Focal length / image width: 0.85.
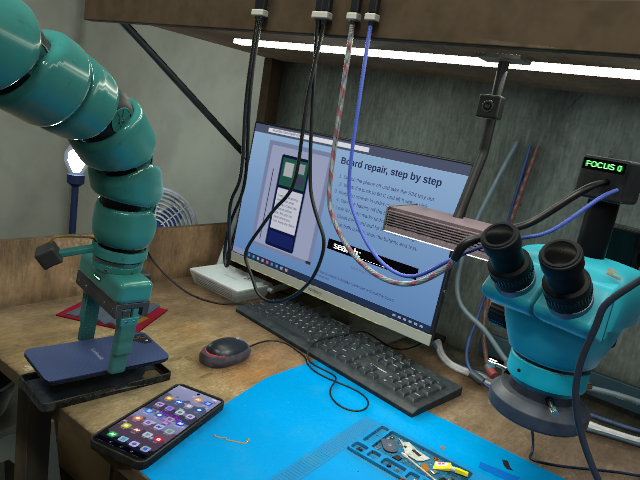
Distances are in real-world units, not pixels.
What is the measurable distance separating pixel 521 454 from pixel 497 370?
28.2 cm

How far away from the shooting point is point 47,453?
1.03 meters

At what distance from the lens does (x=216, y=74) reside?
1.54 meters

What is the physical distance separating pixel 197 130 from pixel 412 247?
91.0cm

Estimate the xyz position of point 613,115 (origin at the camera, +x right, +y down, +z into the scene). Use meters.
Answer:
(0.491, -0.208, 0.916)

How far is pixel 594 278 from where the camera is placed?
543mm

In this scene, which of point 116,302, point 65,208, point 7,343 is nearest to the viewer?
point 116,302

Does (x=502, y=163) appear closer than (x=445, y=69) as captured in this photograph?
No

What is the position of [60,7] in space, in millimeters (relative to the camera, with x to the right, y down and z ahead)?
(-878, -787, 1854)

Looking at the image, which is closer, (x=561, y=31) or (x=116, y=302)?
(x=561, y=31)

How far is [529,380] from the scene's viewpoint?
1.953 feet

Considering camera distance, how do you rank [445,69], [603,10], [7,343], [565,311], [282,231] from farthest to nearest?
1. [282,231]
2. [445,69]
3. [7,343]
4. [565,311]
5. [603,10]

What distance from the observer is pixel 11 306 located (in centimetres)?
95.4

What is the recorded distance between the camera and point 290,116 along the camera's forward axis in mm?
1322

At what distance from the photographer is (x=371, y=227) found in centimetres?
99.1

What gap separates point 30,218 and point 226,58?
3.256ft

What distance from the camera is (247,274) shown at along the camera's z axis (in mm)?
1241

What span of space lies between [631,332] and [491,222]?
302mm

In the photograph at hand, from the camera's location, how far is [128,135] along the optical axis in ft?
1.95

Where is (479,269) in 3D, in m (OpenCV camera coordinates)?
(0.313, 0.058, 1.075)

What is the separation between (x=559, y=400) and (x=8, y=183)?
187.4cm

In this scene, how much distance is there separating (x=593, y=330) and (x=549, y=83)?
554 mm
